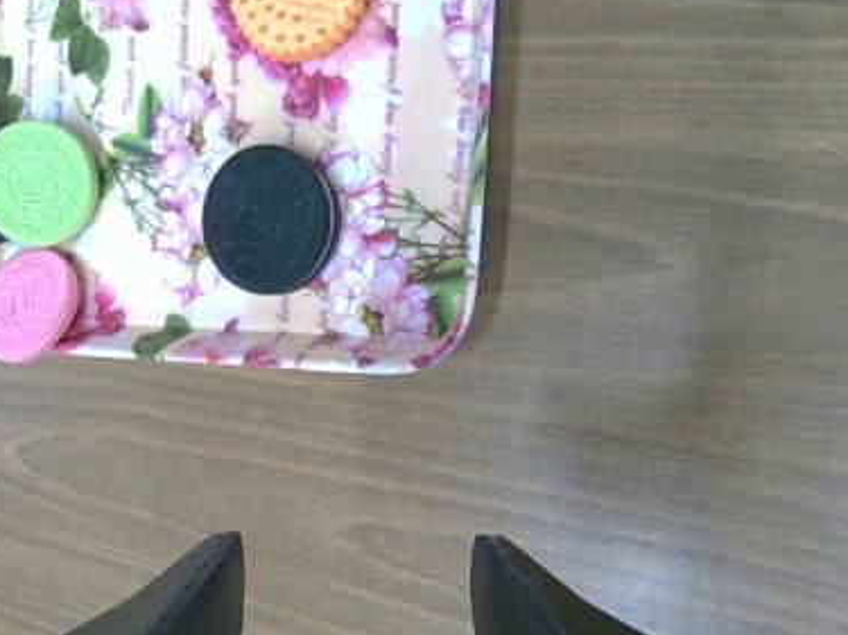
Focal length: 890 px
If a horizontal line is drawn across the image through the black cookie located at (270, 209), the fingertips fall below it.
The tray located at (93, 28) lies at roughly 31.5 cm from the camera.
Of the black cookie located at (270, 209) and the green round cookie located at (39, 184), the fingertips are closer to the black cookie.
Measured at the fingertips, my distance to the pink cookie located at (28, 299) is 22.1 cm.
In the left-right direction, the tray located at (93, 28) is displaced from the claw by 9.4 cm left.
